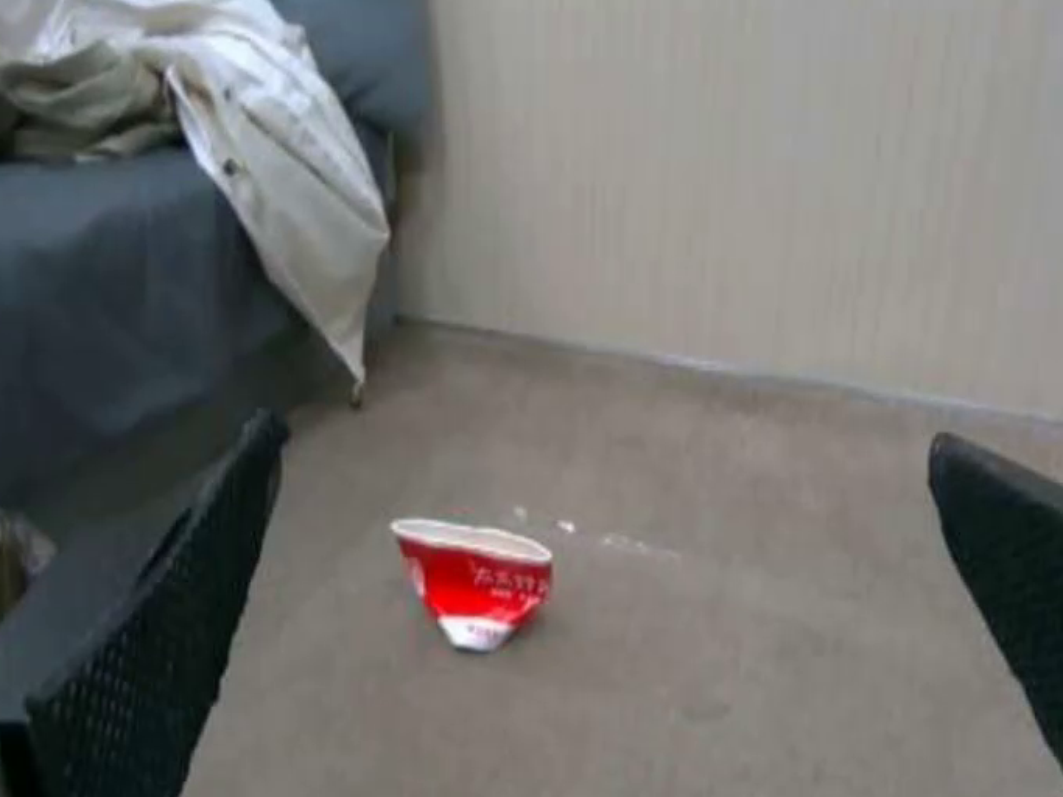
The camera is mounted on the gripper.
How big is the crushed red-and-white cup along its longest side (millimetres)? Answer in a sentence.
It's about 129 mm long.

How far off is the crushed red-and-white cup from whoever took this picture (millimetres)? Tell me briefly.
Approximately 718 mm.

